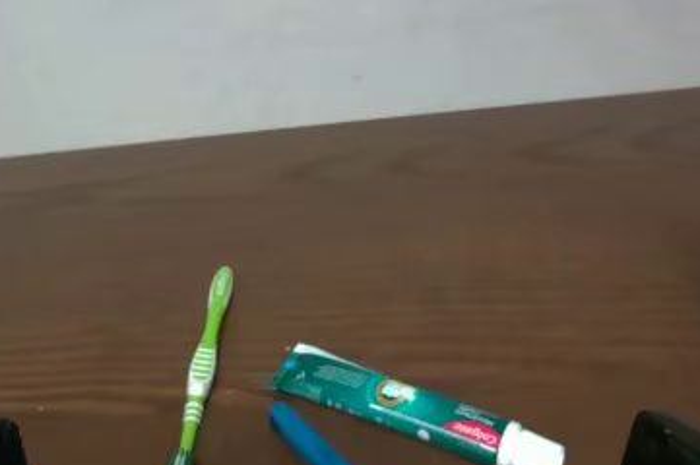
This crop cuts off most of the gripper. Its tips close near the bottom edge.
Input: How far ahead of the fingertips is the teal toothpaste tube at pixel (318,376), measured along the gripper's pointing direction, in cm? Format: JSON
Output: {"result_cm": 17.9}
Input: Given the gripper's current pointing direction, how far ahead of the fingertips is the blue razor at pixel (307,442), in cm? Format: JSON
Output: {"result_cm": 13.9}
